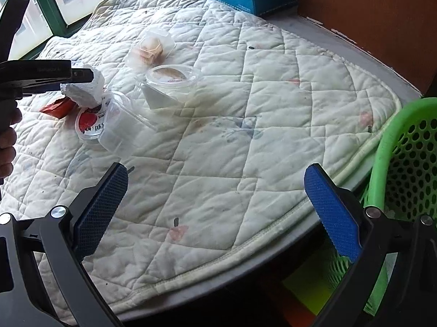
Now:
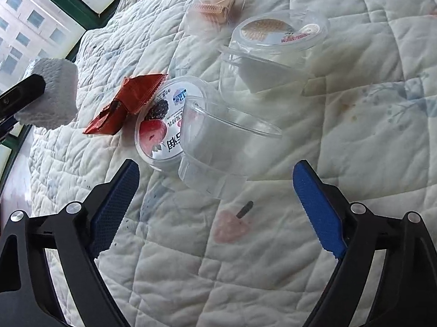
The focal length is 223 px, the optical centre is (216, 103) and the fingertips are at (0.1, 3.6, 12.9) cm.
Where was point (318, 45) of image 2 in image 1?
[196, 90]
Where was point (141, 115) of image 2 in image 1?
[83, 109]
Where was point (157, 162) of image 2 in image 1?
[86, 139]
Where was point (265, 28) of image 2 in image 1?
[166, 73]
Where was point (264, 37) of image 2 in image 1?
[160, 77]
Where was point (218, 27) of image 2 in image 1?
[146, 66]
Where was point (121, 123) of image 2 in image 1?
[67, 112]
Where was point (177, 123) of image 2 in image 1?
[104, 117]
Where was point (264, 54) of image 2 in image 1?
[157, 86]
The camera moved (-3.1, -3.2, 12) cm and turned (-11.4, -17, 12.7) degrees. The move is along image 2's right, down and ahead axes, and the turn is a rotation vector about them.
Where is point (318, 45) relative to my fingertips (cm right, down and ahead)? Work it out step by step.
Same point in image 1: (196, 90)
Lens distortion: too large to triangulate
Depth ~ 16.4 cm
Right of the camera ~ 8.4 cm
Down from the camera ~ -4.7 cm
Offset = (right, down, depth) - fingertips = (8.4, -4.7, 16.4) - (0.1, 3.6, 12.9) = (8.3, -8.3, 3.5) cm
Between the fingers? no
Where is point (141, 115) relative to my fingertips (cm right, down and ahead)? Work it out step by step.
Same point in image 1: (83, 109)
Lens distortion: too large to triangulate
Depth ~ 21.4 cm
Right of the camera ~ -7.5 cm
Down from the camera ~ 1.2 cm
Offset = (right, down, depth) - fingertips = (-7.5, 1.2, 21.4) - (0.1, 3.6, 12.9) = (-7.6, -2.4, 8.5) cm
Between the fingers? no
